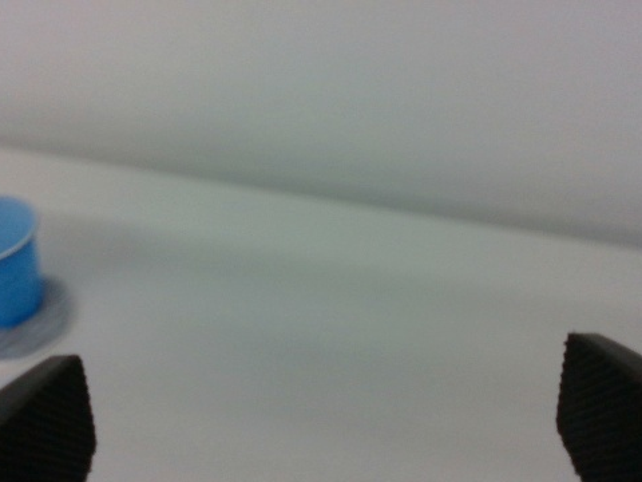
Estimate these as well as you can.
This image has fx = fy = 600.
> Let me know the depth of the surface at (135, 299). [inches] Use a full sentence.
Looking through the camera, the surface at (135, 299) is about 18.9 in away.
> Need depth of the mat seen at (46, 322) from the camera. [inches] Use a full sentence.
The mat seen at (46, 322) is at a depth of 17.9 in.
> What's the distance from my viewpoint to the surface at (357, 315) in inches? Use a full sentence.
The distance from the camera to the surface at (357, 315) is 19.5 in.
